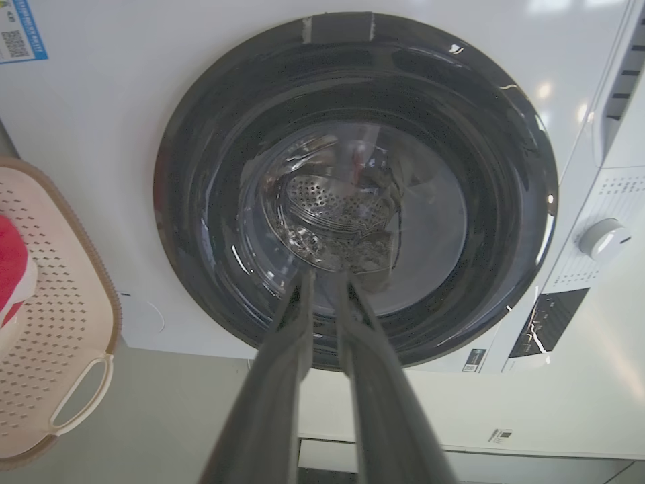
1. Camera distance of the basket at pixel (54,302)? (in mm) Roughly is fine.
538 mm
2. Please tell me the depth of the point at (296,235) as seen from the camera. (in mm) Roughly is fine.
573 mm
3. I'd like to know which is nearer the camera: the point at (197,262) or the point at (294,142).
The point at (294,142)
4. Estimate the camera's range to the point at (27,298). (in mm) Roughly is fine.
491 mm
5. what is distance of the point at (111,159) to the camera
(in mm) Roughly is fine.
526 mm
